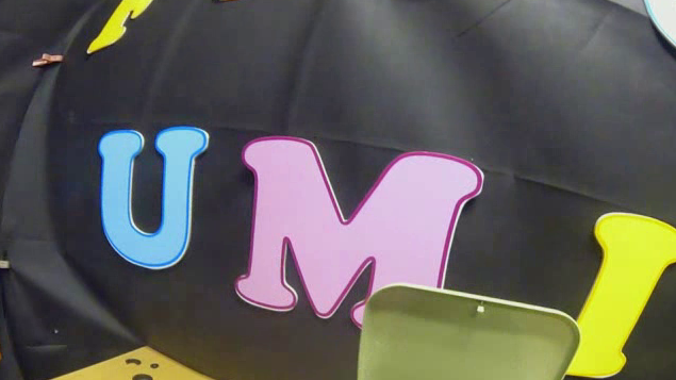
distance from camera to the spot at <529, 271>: 37.9 cm
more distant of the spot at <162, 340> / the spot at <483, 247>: The spot at <162, 340>
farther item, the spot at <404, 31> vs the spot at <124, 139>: The spot at <124, 139>
